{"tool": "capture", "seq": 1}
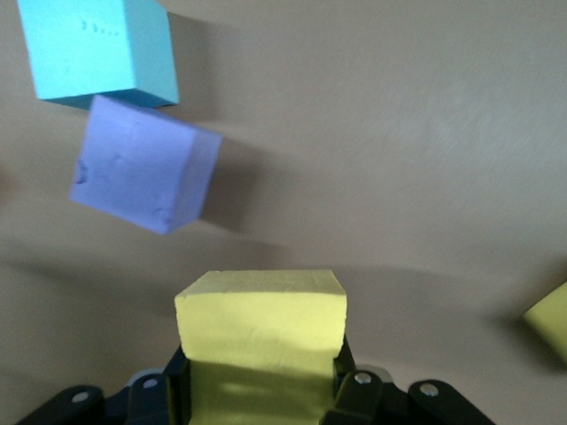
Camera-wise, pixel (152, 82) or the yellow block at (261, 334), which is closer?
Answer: The yellow block at (261, 334), I think.
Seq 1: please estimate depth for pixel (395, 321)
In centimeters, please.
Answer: Pixel (395, 321) sits about 24.9 centimeters away.
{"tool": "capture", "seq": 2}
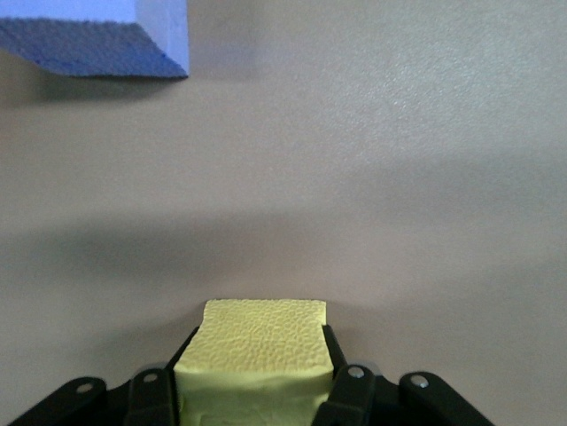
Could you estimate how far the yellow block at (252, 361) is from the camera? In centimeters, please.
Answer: Approximately 11.6 centimeters.
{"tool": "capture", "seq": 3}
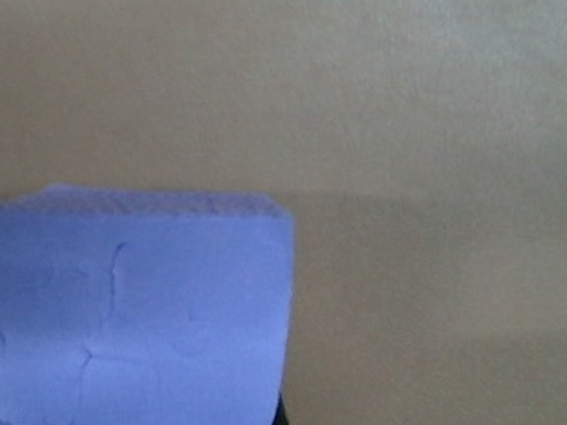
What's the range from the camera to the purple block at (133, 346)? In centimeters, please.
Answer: It's roughly 12.0 centimeters from the lens.
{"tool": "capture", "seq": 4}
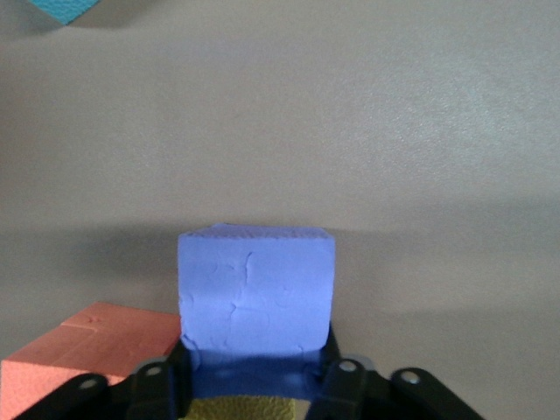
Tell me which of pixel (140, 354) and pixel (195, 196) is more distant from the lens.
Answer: I think pixel (195, 196).
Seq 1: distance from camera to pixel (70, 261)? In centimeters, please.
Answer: Its depth is about 27.5 centimeters.
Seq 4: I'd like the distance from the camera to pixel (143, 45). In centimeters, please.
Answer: The depth is 18.1 centimeters.
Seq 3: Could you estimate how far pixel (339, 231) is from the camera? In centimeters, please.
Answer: Pixel (339, 231) sits about 22.7 centimeters away.
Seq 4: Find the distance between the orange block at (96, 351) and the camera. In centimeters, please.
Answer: It's roughly 14.6 centimeters from the lens.
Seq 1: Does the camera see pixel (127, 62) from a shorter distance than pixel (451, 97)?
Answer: yes
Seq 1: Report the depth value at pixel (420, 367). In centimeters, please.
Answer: It's 25.3 centimeters away.
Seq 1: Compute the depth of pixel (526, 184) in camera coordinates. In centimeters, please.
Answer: I'd estimate 22.5 centimeters.
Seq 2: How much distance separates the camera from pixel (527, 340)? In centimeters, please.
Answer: Depth: 16.8 centimeters.
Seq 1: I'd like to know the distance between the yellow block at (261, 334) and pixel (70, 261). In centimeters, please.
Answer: Around 21.6 centimeters.
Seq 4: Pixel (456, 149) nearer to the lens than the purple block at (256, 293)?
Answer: no
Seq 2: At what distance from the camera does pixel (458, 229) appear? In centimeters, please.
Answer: The depth is 16.2 centimeters.
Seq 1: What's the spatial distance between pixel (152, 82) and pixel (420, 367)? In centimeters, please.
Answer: It comes to 26.1 centimeters.
